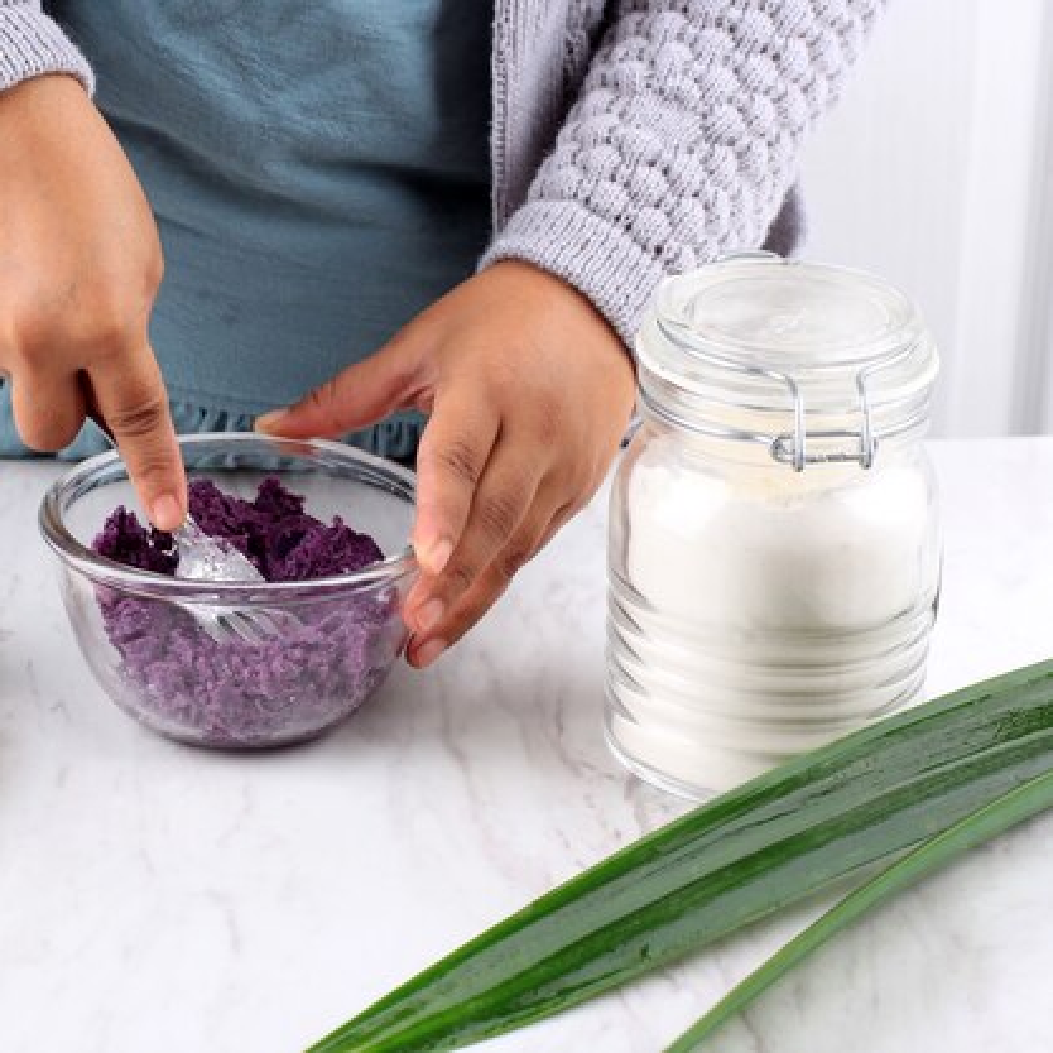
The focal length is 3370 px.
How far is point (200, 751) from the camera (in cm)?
119.6
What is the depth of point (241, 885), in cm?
111.6
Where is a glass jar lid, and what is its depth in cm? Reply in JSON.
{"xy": [786, 359], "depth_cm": 110.5}
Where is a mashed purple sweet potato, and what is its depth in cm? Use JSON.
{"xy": [241, 667], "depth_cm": 116.3}
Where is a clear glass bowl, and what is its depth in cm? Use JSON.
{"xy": [241, 670], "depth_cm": 116.3}
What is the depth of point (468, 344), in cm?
124.3
